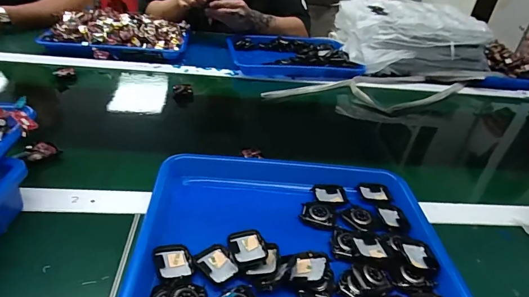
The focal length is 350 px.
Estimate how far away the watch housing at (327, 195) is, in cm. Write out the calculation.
Endpoints: (313, 194), (345, 195)
Actual size ≈ 4.2 cm
Size in pixels = sqrt((345 - 313)^2 + (195 - 194)^2) = 32 px
Distance from the camera = focal length * actual size / size in pixels = 350 * 4.2 / 32 = 45.9 cm
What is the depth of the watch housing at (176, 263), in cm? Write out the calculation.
Endpoints: (153, 261), (192, 261)
Actual size ≈ 3.9 cm
Size in pixels = 192 - 153 = 39 px
Distance from the camera = focal length * actual size / size in pixels = 350 * 3.9 / 39 = 35.0 cm
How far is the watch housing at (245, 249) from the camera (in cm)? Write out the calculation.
Endpoints: (230, 250), (265, 241)
Actual size ≈ 3.9 cm
Size in pixels = sqrt((265 - 230)^2 + (250 - 241)^2) = 36 px
Distance from the camera = focal length * actual size / size in pixels = 350 * 3.9 / 36 = 37.9 cm
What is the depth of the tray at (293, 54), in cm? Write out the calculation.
Endpoints: (233, 61), (363, 66)
Actual size ≈ 32.7 cm
Size in pixels = sqrt((363 - 233)^2 + (66 - 61)^2) = 130 px
Distance from the camera = focal length * actual size / size in pixels = 350 * 32.7 / 130 = 88.0 cm
